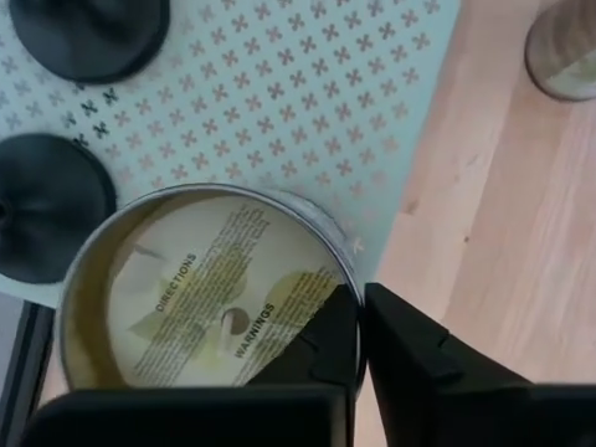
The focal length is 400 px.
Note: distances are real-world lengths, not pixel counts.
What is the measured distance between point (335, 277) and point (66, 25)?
0.169 meters

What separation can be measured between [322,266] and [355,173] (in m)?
0.076

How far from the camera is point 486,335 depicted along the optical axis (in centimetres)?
31.7

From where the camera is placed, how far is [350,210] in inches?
7.32

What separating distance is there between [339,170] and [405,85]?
0.160 feet

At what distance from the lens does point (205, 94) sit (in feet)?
0.616

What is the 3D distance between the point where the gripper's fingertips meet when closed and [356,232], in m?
0.080

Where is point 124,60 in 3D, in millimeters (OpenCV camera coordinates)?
(-78, -74, 186)

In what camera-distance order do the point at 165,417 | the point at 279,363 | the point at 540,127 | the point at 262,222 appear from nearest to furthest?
the point at 165,417 → the point at 279,363 → the point at 262,222 → the point at 540,127

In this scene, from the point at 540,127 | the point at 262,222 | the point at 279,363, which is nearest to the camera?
the point at 279,363

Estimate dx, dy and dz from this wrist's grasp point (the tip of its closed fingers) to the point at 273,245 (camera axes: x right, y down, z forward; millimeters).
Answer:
(-23, -14, 15)

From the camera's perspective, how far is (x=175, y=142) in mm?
189

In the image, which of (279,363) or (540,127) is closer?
(279,363)

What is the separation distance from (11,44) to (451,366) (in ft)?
0.756

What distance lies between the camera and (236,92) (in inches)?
7.36

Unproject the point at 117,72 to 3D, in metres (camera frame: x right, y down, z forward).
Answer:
(-0.082, -0.069, 0.187)

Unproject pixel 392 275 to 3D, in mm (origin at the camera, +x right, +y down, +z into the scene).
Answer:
(77, 42, 320)

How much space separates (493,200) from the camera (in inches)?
12.24

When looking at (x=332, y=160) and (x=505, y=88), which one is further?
(x=505, y=88)

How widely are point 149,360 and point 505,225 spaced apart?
11.16 inches

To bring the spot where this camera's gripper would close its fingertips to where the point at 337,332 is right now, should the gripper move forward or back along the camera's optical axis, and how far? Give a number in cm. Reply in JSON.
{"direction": "back", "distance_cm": 3.4}

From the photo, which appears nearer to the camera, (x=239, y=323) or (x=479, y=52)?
(x=239, y=323)

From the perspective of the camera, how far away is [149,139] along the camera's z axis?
0.190 m

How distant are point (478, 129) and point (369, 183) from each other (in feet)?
0.569

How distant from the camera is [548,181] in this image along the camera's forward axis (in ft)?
1.007

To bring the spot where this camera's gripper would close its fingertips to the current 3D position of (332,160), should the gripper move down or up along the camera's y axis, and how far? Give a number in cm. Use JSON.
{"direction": "up", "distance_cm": 4.9}

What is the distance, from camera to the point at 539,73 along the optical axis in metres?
0.296
